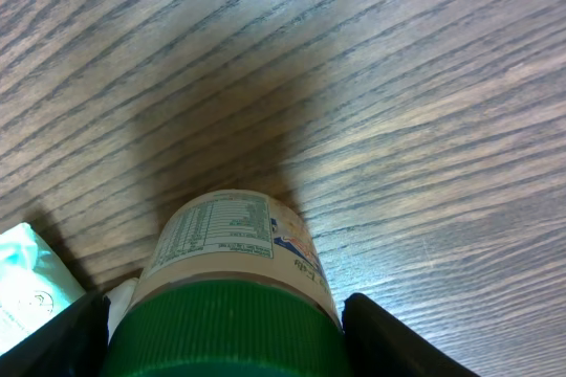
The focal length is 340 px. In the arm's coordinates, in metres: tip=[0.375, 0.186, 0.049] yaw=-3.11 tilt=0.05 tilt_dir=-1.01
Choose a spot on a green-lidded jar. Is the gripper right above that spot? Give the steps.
Green-lidded jar: at (231, 315)
Spot straight below the gripper: (237, 219)
Offset right in the image ~ 0.001 m
Offset up in the image ~ 0.016 m (measured parallel to the ground, though from here the point appears below the landing spot)
Image right, in the arm's axes = (cos(yaw), sin(yaw)) = (cos(-3.11), sin(-3.11)) = (-1.000, -0.032)
Image up, in the arm's axes = (-sin(yaw), cos(yaw)) = (0.032, -1.000)
Move = offset right * image right + offset up * image up = 0.001 * (-1.000, -0.032) + 0.016 * (0.032, -1.000) = (0.000, -0.016) m
New position = tip + move = (0.375, 0.186) + (0.000, -0.016) = (0.375, 0.170) m
Distance to move = sqrt(0.000**2 + (-0.016)**2) = 0.016 m
Lined up (within 0.02 m)? 0.016 < 0.02, so yes
